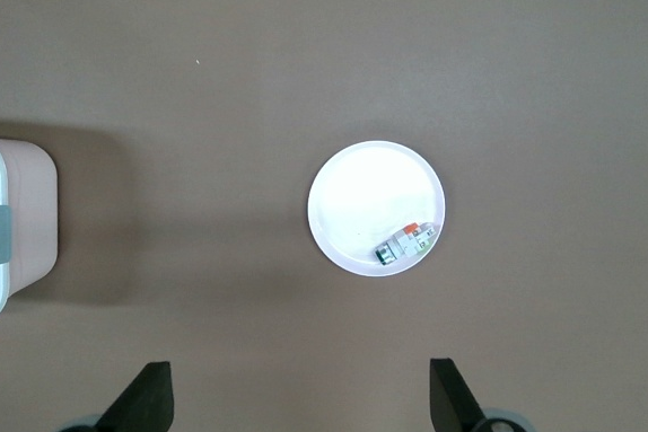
- Would the gripper still be short of the pink plate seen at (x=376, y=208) after advancing 76 cm in the direction it points? Return JSON.
- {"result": false}
- Give me the in-plane correction for aiming the gripper at the pink plate. Give it in centimetres. Return JSON. Count right and up as positive.
- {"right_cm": 7.9, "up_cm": 1.0}
